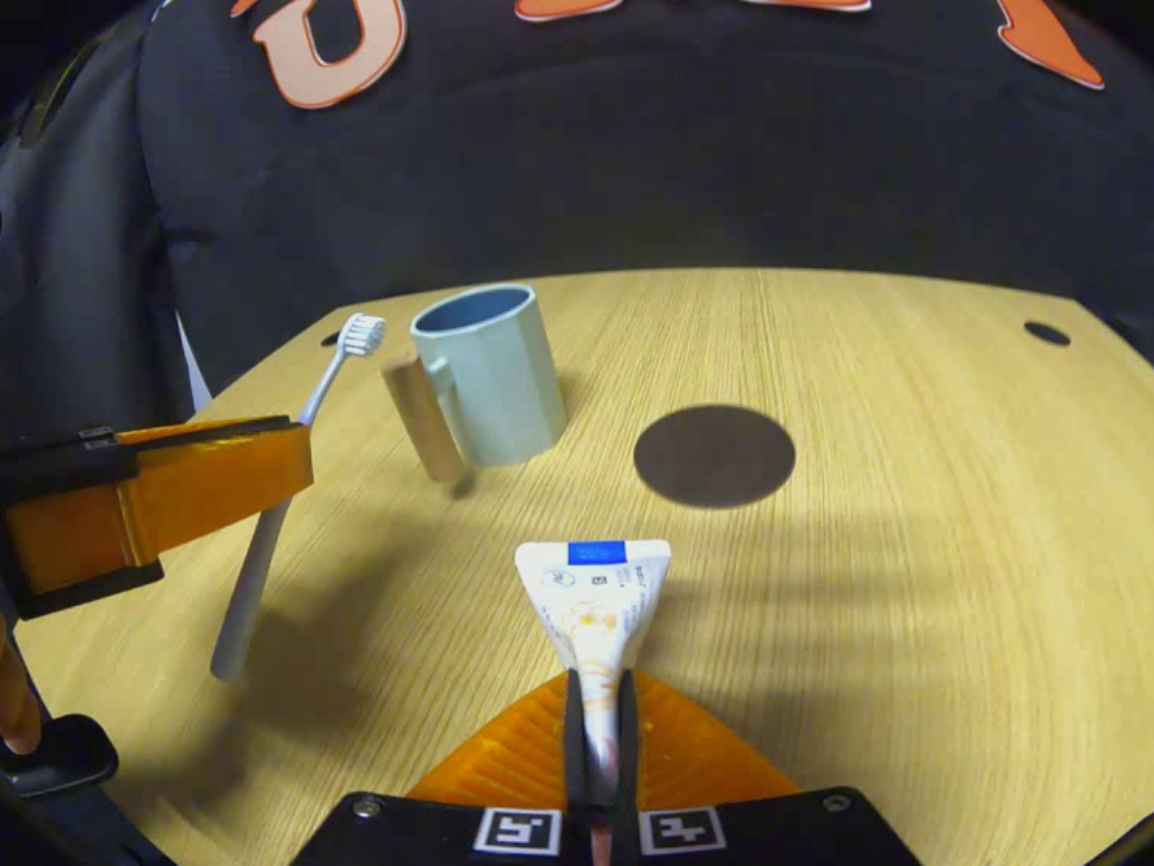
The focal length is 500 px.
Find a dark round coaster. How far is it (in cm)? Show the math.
Position in the image: (713, 457)
Endpoints: (634, 457), (795, 457)
Span in the image = 795 − 634 = 161 px
True span ≈ 9.5 cm
Depth = focal length × true span / span in the image = 500 × 9.5 / 161 = 29.5 cm
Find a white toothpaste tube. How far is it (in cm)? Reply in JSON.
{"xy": [595, 598], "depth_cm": 14.9}
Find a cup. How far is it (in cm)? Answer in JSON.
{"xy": [488, 374], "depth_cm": 26.2}
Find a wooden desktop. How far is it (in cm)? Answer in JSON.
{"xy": [990, 544], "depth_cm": 19.2}
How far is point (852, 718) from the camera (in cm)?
15.0
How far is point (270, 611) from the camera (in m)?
0.24
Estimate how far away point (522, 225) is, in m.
0.54
